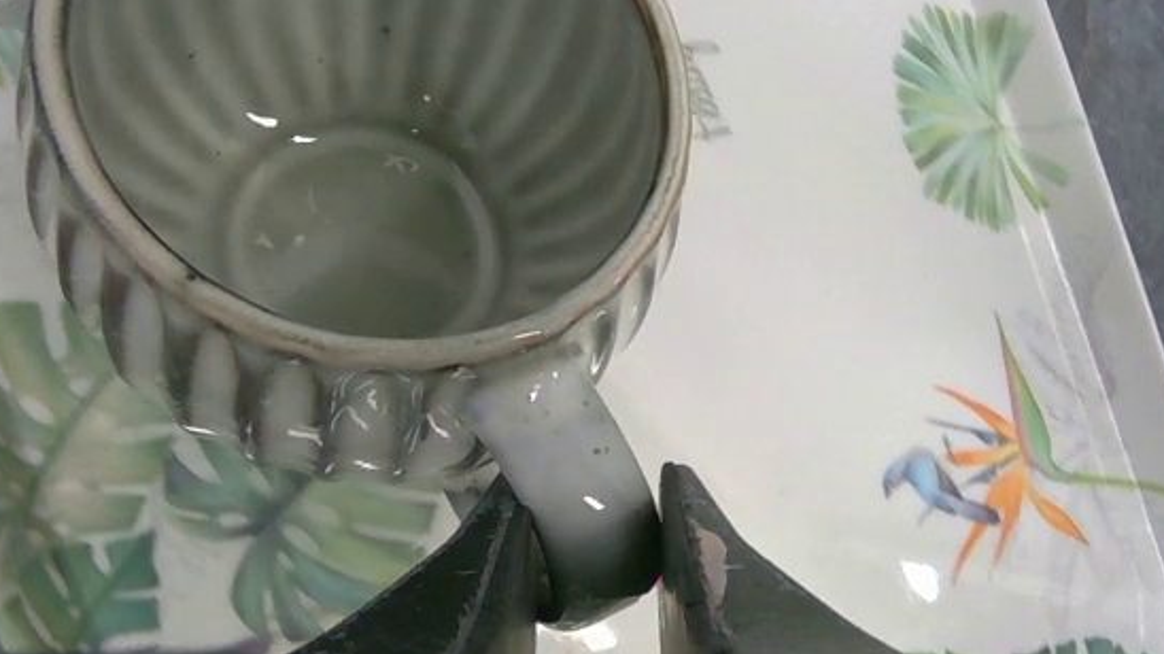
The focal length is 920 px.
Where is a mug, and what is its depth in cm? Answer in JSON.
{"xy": [355, 105], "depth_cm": 17.5}
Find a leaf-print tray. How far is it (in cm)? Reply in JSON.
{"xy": [893, 364], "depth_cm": 25.7}
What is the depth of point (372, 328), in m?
0.169
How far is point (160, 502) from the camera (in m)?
0.177
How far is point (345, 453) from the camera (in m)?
0.127
